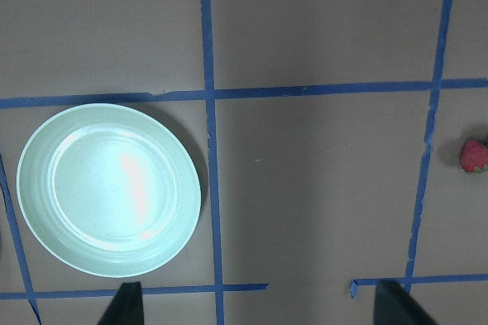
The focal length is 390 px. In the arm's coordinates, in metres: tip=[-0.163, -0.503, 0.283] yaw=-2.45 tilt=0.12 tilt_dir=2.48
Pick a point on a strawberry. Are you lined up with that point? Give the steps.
Strawberry: at (474, 155)
Where the gripper would land: (239, 151)
Offset right in the image: about 0.249 m
Offset up in the image: about -0.005 m
Image right, in the arm's axes = (cos(yaw), sin(yaw)) = (cos(-2.45), sin(-2.45)) = (-0.770, -0.638)
Image up, in the arm's axes = (-sin(yaw), cos(yaw)) = (0.638, -0.770)
Move = offset right * image right + offset up * image up = 0.249 * (-0.770, -0.638) + (-0.005) * (0.638, -0.770) = (-0.195, -0.155) m
New position = tip + move = (-0.163, -0.503) + (-0.195, -0.155) = (-0.358, -0.658) m
Length of the move = sqrt((-0.195)^2 + (-0.155)^2) = 0.249 m
Lined up (within 0.02 m)? 0.249 >= 0.02, so no
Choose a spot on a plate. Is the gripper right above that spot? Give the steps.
Plate: at (110, 193)
Where the gripper would land: (239, 151)
Offset right in the image: about -0.146 m
Offset up in the image: about -0.044 m
Image right, in the arm's axes = (cos(yaw), sin(yaw)) = (cos(-2.45), sin(-2.45)) = (-0.770, -0.638)
Image up, in the arm's axes = (-sin(yaw), cos(yaw)) = (0.638, -0.770)
Move = offset right * image right + offset up * image up = -0.146 * (-0.770, -0.638) + (-0.044) * (0.638, -0.770) = (0.084, 0.127) m
New position = tip + move = (-0.163, -0.503) + (0.084, 0.127) = (-0.079, -0.376) m
Length of the move = sqrt(0.084^2 + 0.127^2) = 0.152 m
Lined up (within 0.02 m)? 0.152 >= 0.02, so no
